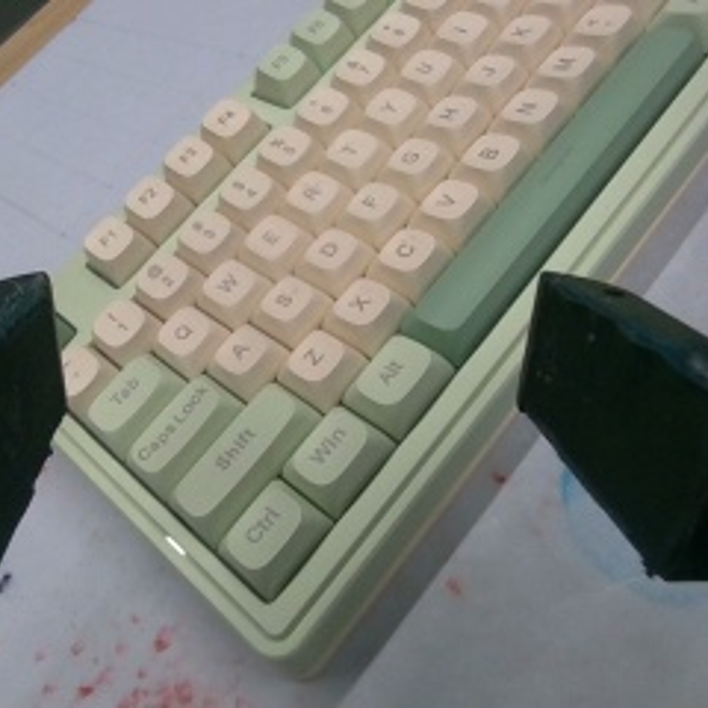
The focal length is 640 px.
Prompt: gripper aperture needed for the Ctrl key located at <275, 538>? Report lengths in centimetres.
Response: 2.2 centimeters.

